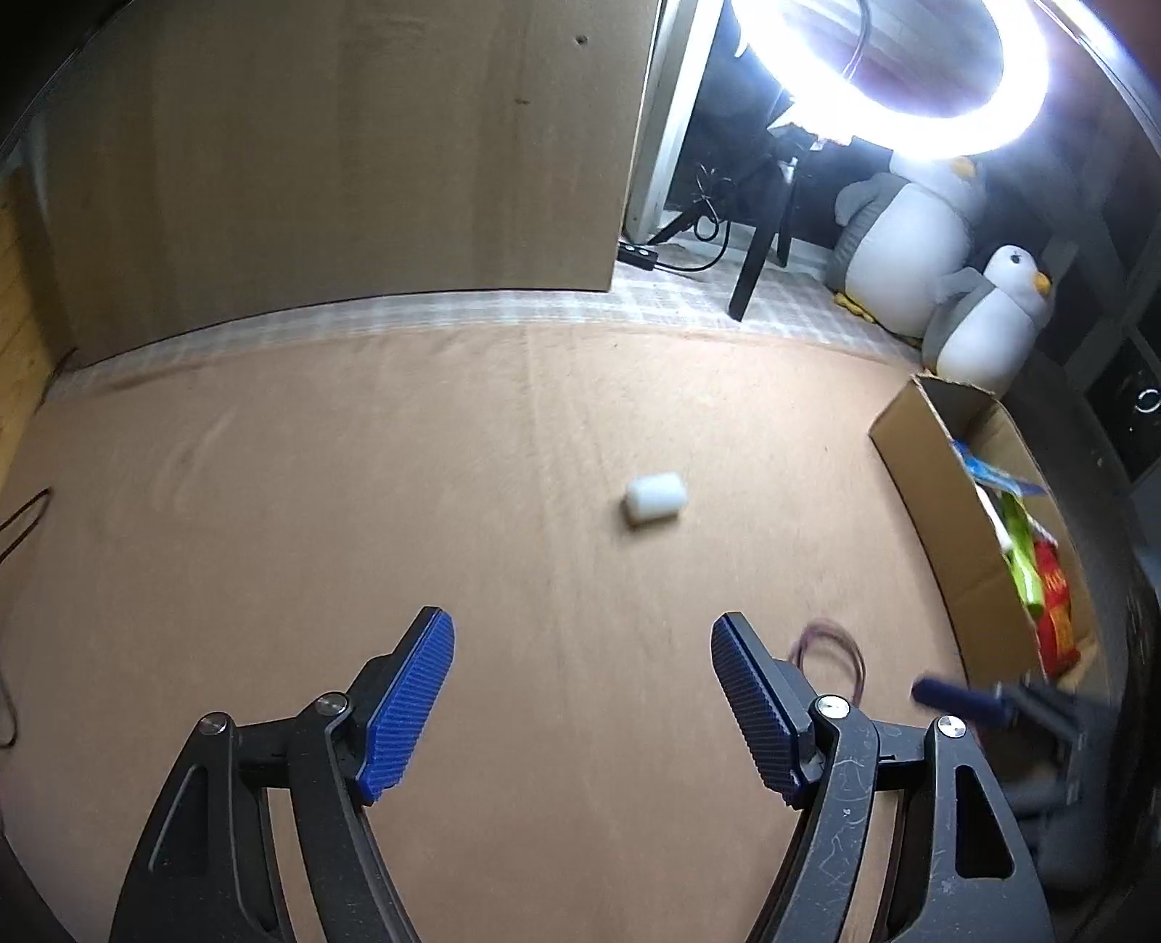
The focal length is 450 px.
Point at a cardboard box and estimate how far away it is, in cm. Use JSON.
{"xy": [929, 414], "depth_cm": 23.2}
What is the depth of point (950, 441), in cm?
21.6
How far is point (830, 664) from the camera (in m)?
0.20
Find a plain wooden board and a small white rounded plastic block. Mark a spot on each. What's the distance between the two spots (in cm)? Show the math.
Plain wooden board: pixel (449, 191), depth ≈ 25.0 cm
Small white rounded plastic block: pixel (654, 495), depth ≈ 21.9 cm
Gap in the image plane ≈ 24.8 cm
Depth gap = 25.0 − 21.9 = 3.1 cm
Distance = √(gap in the image plane² + depth gap²) = √(24.8² + 3.1²) = 25.0 cm
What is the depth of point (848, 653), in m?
0.20
